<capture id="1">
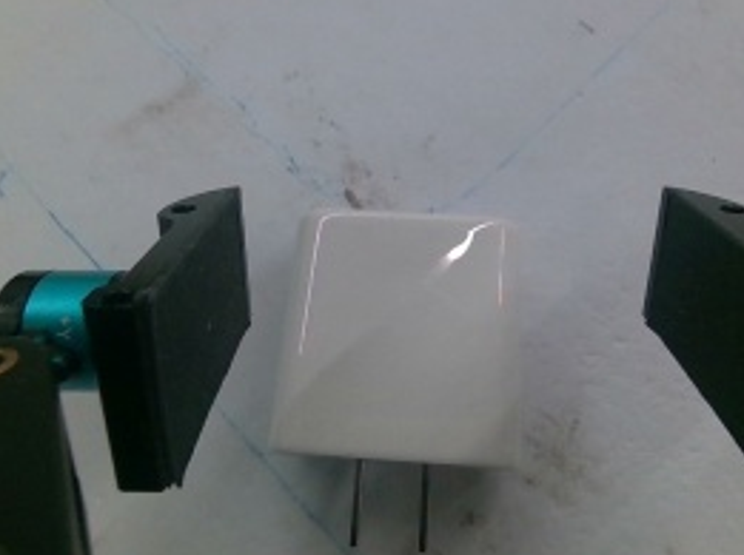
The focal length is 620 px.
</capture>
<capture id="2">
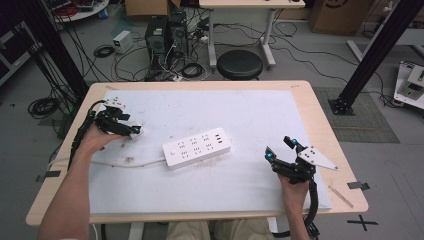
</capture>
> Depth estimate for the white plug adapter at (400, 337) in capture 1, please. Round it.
I'd say 12 cm.
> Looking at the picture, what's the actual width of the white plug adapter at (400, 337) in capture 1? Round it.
About 4 cm, judging by the image.
